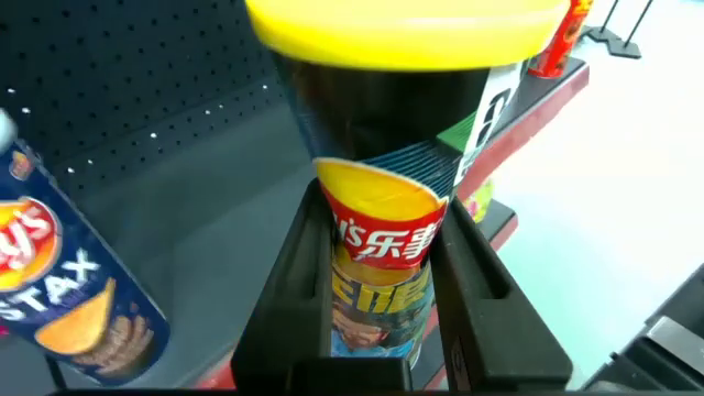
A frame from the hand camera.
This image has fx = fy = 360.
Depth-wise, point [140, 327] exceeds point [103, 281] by 3.7 centimeters.
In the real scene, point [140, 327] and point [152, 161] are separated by 28.5 centimeters, point to point.
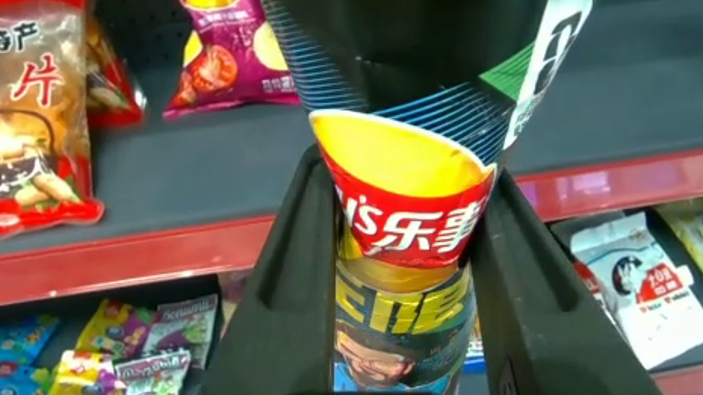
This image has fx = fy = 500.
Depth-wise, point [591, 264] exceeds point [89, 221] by 36.1 centimeters.
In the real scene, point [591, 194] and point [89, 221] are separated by 40.5 centimeters, point to point.
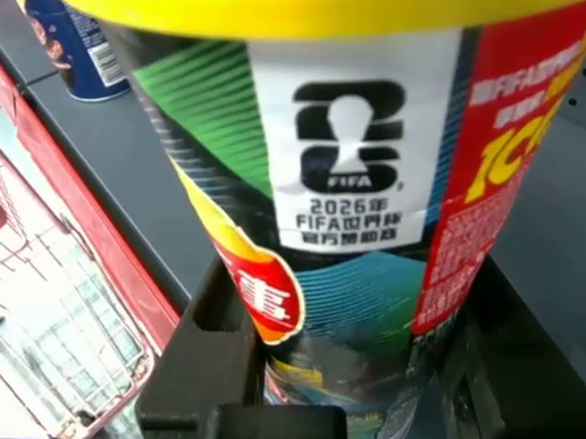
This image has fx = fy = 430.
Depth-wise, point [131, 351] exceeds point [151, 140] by 88.2 centimeters.
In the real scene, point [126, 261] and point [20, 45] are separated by 31.9 centimeters, point to point.
